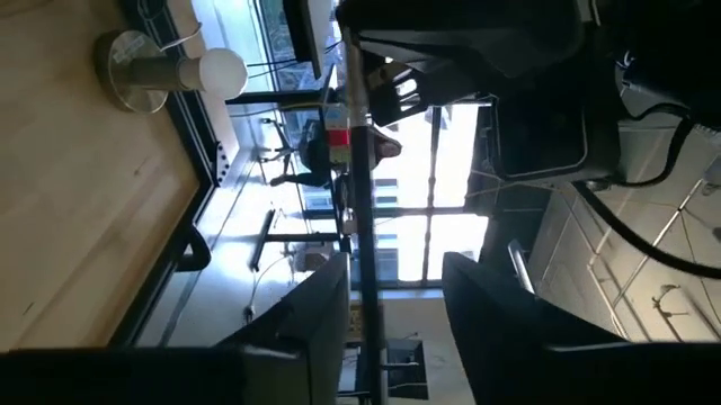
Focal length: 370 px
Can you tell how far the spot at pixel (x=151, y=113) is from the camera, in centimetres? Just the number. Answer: 47
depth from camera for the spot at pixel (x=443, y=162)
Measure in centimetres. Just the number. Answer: 424
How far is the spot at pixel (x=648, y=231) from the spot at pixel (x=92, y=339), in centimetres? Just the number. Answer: 360
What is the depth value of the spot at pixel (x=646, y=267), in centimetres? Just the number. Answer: 291
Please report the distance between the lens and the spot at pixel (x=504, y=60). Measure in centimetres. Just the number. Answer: 14
